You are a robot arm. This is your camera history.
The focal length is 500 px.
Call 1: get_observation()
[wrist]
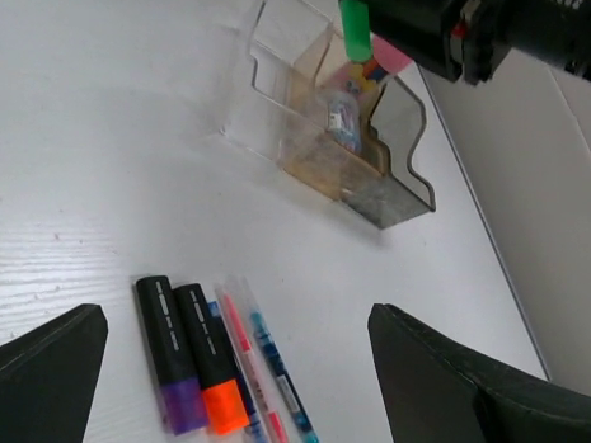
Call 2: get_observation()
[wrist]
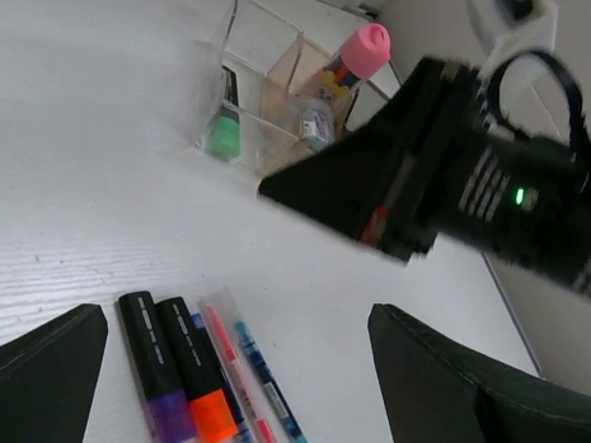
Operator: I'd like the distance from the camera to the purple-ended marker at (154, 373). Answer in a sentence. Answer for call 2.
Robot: Seen from the camera, the purple-ended marker at (154, 373) lies at a depth of 30.6 cm.
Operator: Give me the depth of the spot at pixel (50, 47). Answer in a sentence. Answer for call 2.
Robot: Seen from the camera, the spot at pixel (50, 47) lies at a depth of 38.7 cm.
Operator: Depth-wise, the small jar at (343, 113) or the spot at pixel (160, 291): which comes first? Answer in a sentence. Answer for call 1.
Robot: Out of the small jar at (343, 113) and the spot at pixel (160, 291), closest to the camera is the spot at pixel (160, 291).
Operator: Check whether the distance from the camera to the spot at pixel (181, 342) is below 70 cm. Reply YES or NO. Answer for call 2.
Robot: YES
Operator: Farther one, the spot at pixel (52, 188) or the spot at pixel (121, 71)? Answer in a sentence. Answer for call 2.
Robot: Comparing the spot at pixel (52, 188) with the spot at pixel (121, 71), the object at greater depth is the spot at pixel (121, 71).
